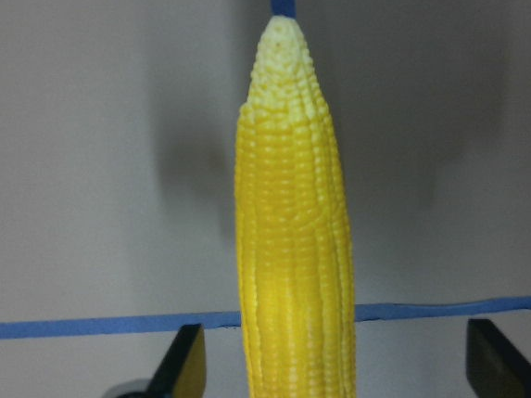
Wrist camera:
Q1. To reach the corn, how far do I go left or right, up or down, forward or back?
A1. Move 0.6 inches left, 1.5 inches up and 0.1 inches forward.

